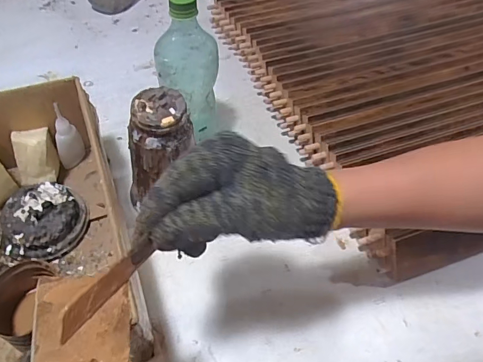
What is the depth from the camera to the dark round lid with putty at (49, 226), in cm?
48.3
